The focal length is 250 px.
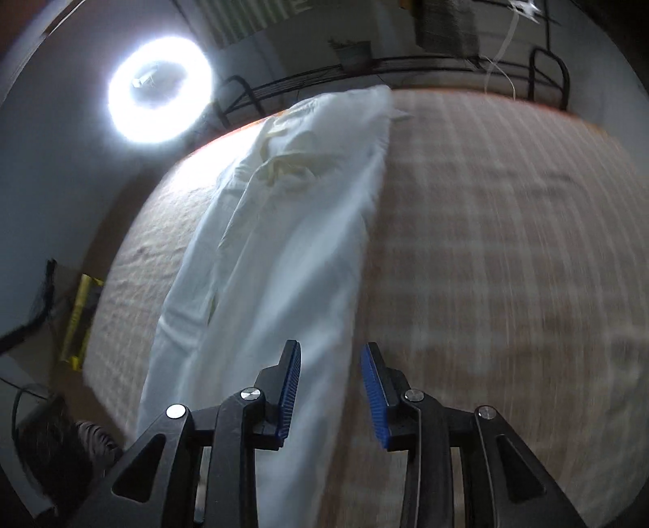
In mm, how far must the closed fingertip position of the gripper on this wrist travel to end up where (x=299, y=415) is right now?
65

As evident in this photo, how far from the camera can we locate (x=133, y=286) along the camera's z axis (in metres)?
0.35

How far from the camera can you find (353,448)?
14.1 centimetres

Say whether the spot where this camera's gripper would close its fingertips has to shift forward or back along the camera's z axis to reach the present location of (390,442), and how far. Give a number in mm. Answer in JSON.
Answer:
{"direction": "back", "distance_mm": 66}

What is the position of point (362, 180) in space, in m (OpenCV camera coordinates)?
(0.040, -0.107, 0.249)

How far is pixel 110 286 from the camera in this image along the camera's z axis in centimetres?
41.0

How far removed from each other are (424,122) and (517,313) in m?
0.28

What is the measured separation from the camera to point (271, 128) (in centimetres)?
37.7

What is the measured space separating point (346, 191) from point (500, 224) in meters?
0.16

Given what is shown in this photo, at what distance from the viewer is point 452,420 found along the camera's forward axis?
66 mm

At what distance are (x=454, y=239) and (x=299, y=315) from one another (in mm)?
144

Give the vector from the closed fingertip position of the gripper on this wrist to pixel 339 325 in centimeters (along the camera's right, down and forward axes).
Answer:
(0.9, -0.6, 4.9)

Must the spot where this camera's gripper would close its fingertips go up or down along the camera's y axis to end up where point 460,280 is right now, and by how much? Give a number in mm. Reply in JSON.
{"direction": "up", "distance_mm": 38}

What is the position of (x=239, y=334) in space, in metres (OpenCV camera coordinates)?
(-0.075, 0.046, 0.209)

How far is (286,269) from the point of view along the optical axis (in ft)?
0.73

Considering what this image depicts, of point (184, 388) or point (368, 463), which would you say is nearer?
point (368, 463)

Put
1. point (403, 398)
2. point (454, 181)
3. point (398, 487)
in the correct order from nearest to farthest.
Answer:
point (403, 398)
point (398, 487)
point (454, 181)

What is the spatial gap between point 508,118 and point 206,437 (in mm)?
487

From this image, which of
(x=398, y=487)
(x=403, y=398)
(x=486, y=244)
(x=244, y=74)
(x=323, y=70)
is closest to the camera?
(x=403, y=398)

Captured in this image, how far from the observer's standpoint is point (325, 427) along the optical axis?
0.15 m

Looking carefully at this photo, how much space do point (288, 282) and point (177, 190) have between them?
42.7 centimetres

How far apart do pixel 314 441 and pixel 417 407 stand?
10.7 cm

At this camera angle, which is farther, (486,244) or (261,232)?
(261,232)

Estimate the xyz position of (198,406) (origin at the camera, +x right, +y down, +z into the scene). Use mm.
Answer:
(-115, 112, 186)

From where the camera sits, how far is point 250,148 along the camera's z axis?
330 mm

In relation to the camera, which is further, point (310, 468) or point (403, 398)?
point (310, 468)

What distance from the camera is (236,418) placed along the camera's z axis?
0.06 m
